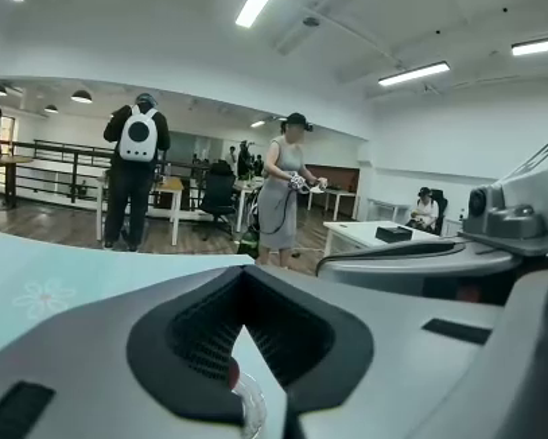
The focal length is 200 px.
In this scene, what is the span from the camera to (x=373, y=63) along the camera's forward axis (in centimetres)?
297.6

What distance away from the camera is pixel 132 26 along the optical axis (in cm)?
165.6

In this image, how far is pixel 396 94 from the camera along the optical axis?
12.729ft

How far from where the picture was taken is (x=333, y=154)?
17.775ft

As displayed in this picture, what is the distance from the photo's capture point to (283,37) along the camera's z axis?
99.20 inches

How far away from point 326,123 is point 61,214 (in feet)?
16.003

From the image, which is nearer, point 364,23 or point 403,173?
point 364,23

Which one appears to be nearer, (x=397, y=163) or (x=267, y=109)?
(x=267, y=109)

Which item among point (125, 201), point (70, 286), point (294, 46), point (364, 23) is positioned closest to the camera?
point (70, 286)

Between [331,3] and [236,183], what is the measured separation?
3.083 metres

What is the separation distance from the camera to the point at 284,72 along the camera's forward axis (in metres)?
3.136

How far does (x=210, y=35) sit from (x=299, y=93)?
1950 mm

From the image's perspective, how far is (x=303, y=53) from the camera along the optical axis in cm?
300.8

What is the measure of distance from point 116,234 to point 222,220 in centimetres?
183.1

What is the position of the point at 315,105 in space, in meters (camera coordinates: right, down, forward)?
(0.908, -2.212, 3.648)

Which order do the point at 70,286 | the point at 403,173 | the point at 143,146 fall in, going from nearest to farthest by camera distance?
the point at 70,286 → the point at 143,146 → the point at 403,173

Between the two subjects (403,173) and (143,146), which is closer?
(143,146)

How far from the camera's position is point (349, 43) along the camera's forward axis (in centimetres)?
257.3

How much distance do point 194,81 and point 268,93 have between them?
1.326 metres

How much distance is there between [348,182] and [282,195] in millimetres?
4137

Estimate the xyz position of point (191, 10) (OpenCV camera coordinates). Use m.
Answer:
(-1.122, -3.094, 1.842)

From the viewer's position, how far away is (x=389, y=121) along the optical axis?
13.711 feet

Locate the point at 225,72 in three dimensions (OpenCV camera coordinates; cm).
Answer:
(-72.5, -237.4, 265.5)
